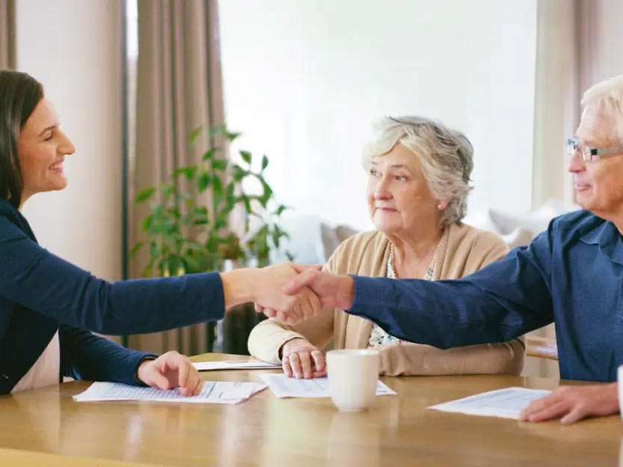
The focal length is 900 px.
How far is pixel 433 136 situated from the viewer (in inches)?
90.5

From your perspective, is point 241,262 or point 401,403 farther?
point 241,262

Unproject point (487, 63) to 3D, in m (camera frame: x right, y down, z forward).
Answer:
(1.07, -1.04, 5.45)

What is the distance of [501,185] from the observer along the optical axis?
5467mm

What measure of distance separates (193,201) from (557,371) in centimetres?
249

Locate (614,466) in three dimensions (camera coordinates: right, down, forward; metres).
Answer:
(0.35, 0.27, 1.04)

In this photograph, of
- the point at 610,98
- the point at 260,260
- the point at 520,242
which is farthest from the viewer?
the point at 260,260

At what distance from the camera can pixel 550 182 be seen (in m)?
5.43

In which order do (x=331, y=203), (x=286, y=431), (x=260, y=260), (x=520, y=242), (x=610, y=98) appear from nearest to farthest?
(x=286, y=431) → (x=610, y=98) → (x=520, y=242) → (x=260, y=260) → (x=331, y=203)

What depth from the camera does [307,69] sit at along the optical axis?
17.7ft

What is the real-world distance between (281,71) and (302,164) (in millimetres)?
570

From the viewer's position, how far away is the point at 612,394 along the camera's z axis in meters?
1.33

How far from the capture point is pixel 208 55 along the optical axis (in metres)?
5.03

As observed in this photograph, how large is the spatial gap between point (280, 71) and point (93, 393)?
13.2ft

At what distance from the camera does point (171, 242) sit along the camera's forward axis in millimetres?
4533

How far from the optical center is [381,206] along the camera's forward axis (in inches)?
90.0

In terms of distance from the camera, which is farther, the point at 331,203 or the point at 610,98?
the point at 331,203

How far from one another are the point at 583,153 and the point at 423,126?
0.55 m

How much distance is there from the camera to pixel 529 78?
5.47 metres

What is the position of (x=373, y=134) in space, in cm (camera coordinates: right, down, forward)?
(16, -26, 239)

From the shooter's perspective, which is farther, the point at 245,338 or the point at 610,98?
the point at 245,338

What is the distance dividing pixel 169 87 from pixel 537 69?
86.8 inches

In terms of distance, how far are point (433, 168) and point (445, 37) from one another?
334 cm
